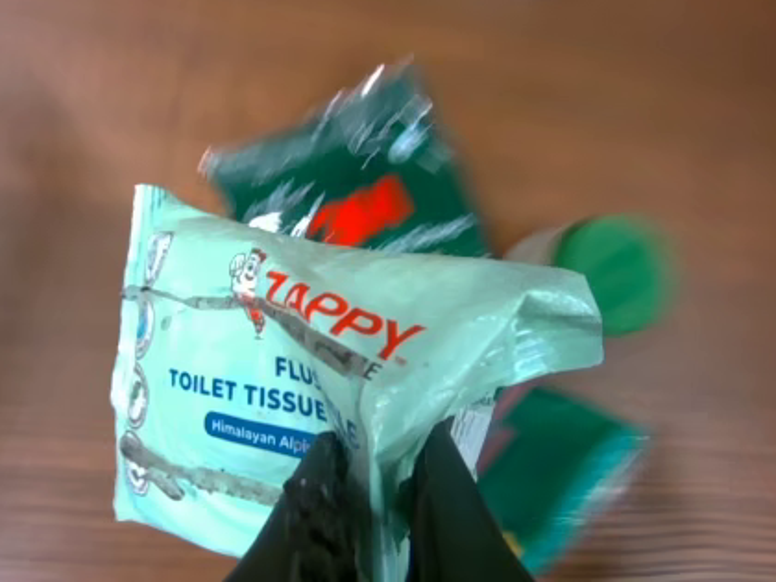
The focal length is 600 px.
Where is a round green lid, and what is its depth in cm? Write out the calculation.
Location: (608, 248)
Edges: (586, 223), (656, 318)
Apparent span = sqrt((656 - 586)^2 + (318 - 223)^2) = 118 px
Physical span: about 6.4 cm
Distance from the camera = focal length * physical span / apparent span = 600 * 6.4 / 118 = 32.5 cm
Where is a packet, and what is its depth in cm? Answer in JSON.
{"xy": [255, 379], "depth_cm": 11.3}
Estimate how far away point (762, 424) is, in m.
0.441
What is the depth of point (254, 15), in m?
0.391
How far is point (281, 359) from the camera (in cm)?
11.0
